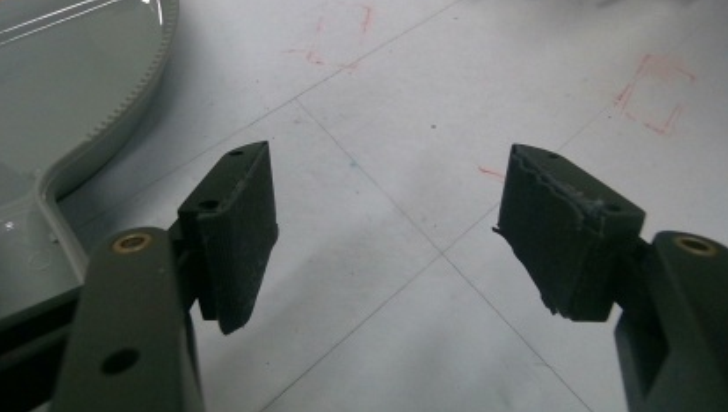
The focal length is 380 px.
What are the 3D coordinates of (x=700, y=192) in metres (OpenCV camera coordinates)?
(0.140, -0.005, 0.156)

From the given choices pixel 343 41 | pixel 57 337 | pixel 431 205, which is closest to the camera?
pixel 57 337

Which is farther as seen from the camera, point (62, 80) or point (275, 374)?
point (62, 80)

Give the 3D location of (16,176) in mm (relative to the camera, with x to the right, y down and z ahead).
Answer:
(-136, -11, 149)

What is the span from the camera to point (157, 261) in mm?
70

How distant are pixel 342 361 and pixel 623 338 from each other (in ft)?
0.269

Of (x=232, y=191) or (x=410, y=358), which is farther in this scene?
(x=410, y=358)

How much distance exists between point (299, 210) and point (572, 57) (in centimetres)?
15.3

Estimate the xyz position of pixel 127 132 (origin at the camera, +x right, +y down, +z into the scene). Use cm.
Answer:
(-8.9, -2.8, 14.3)

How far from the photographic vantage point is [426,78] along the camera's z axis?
178 mm

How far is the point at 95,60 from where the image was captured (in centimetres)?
17.4

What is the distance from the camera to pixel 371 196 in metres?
0.152

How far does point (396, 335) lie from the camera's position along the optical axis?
0.130m

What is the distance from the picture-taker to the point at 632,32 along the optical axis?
19.4 centimetres

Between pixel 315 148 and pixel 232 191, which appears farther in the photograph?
pixel 315 148

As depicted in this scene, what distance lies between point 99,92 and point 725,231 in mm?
267

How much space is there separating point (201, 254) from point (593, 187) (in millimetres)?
85

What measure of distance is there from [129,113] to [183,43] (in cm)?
7.5

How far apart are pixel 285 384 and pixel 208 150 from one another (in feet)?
0.315

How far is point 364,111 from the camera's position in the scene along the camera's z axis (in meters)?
0.169

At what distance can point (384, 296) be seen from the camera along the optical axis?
0.135 m

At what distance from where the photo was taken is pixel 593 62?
185mm

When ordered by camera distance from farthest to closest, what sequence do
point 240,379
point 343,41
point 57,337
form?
point 343,41 → point 240,379 → point 57,337
